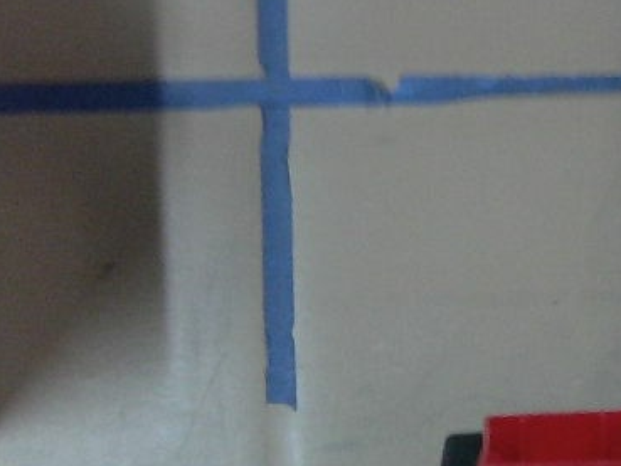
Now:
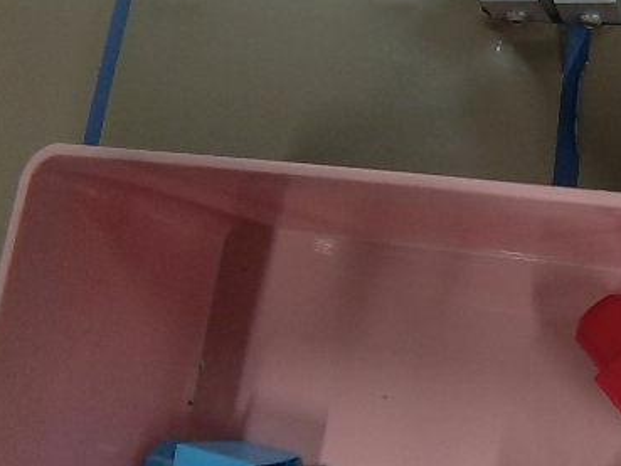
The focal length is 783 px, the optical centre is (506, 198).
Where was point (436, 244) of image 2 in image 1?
out of view
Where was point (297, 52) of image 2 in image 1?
out of view
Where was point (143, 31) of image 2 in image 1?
out of view
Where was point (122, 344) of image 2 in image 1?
out of view
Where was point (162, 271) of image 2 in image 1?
out of view
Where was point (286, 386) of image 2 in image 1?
out of view
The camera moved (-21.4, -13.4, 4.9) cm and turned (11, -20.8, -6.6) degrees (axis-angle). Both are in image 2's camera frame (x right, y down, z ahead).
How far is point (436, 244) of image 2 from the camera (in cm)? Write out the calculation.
In image 1: out of view, so can't triangulate
Depth: about 32.6 cm
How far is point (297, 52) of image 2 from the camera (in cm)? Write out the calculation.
In image 1: out of view, so can't triangulate
Depth: about 37.3 cm
